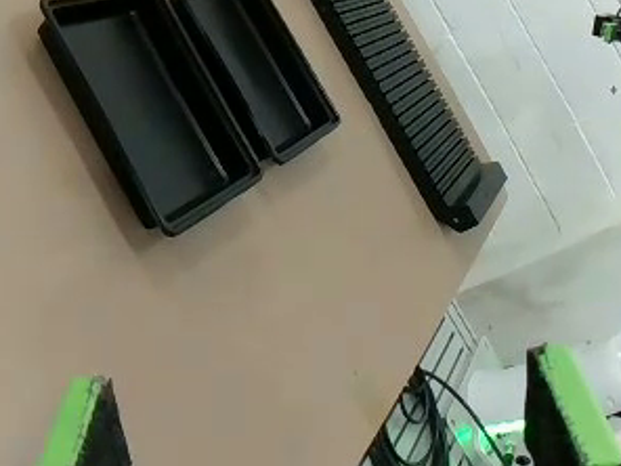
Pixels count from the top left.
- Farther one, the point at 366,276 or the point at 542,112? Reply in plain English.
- Between the point at 366,276 and the point at 542,112, the more distant from the lens is the point at 542,112.
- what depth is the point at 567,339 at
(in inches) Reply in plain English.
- The distance between the lens and the point at 567,339 is 85 inches.
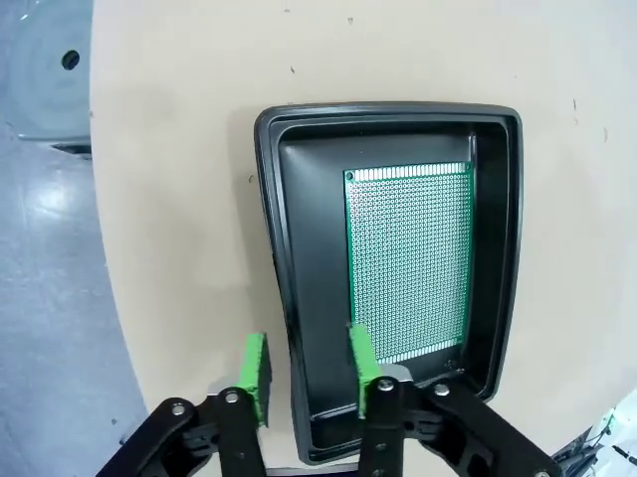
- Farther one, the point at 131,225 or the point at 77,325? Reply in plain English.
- Between the point at 131,225 and the point at 77,325, the more distant from the lens is the point at 77,325.
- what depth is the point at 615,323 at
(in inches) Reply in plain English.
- The distance between the lens and the point at 615,323 is 12 inches.
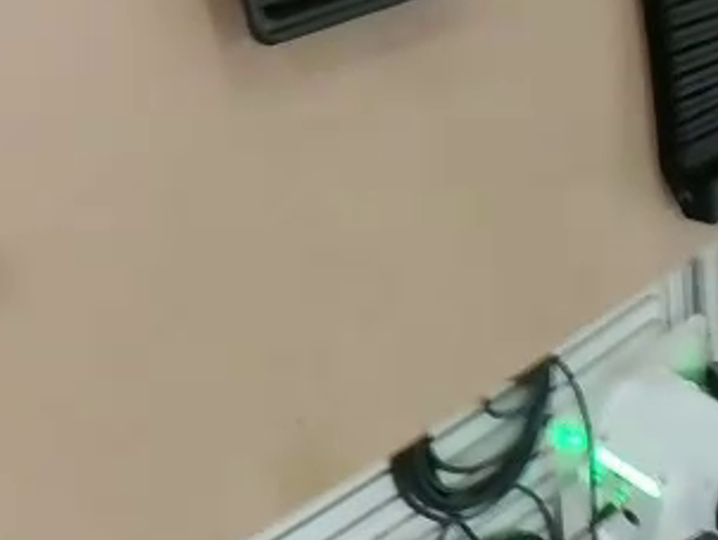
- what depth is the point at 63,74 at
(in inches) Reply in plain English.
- The distance between the lens and the point at 63,74 is 13 inches.
